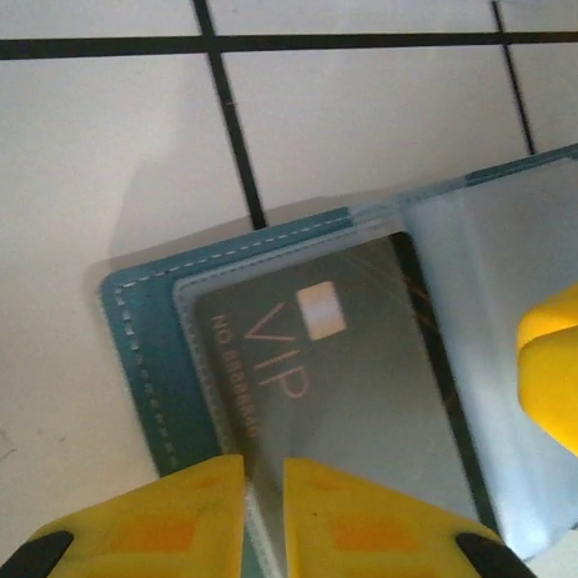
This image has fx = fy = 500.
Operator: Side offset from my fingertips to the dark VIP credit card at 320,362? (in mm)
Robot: 12 mm right
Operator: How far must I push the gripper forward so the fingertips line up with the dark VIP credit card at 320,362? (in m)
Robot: 0.019 m
